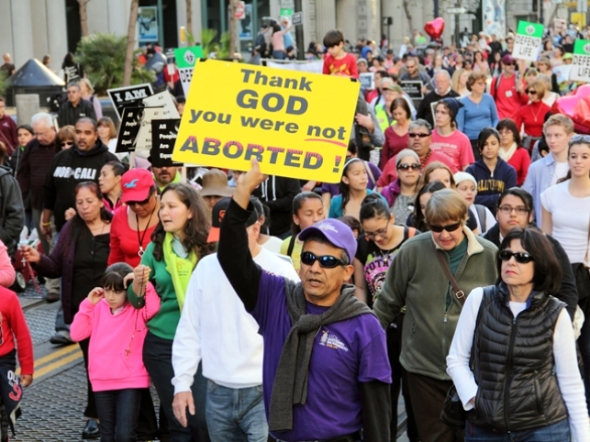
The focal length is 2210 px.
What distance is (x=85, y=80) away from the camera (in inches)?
1373

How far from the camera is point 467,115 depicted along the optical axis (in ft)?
88.3

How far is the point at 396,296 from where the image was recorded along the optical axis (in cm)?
1194

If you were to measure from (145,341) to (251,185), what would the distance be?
4.51 metres

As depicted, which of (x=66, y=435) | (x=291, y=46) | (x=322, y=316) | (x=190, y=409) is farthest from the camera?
(x=291, y=46)

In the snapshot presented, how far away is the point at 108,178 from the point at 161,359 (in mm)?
5303

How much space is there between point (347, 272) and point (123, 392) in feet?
15.7

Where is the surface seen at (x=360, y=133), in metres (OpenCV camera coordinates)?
(0.70, -0.94, 23.79)

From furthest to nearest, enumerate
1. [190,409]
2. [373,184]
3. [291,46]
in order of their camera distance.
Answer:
[291,46] → [373,184] → [190,409]

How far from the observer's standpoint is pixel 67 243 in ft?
52.6

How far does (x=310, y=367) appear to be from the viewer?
8.43m

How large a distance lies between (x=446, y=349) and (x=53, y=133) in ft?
42.7

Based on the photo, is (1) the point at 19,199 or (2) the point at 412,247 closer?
(2) the point at 412,247

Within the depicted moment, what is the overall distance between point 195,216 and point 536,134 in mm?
16903

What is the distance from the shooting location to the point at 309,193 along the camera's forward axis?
50.5 feet

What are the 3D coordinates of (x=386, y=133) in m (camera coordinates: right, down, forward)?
(0.97, -0.92, 23.23)

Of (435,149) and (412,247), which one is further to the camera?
(435,149)

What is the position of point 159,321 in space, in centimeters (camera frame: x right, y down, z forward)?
(-78, 57, 1261)

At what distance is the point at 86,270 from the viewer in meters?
15.8

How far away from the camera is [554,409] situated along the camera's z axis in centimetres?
942

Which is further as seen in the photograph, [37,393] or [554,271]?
[37,393]

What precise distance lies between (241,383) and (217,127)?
1616mm

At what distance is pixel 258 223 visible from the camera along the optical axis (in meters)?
11.1
